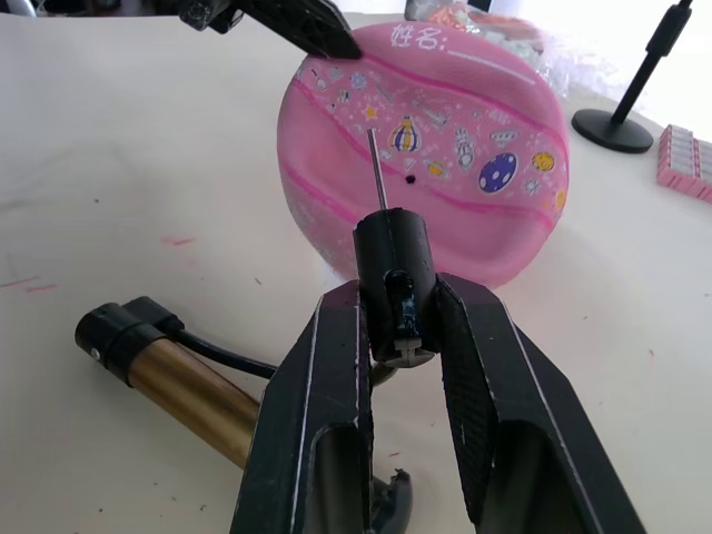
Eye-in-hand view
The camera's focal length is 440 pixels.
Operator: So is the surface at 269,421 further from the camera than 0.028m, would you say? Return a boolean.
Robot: true
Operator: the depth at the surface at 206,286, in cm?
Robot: 28.3cm
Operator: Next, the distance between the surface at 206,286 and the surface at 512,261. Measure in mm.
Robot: 189mm
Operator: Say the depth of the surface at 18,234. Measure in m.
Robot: 0.296m
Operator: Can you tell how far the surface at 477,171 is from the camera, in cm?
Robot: 25.2cm
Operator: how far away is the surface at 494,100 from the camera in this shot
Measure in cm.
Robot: 24.5cm
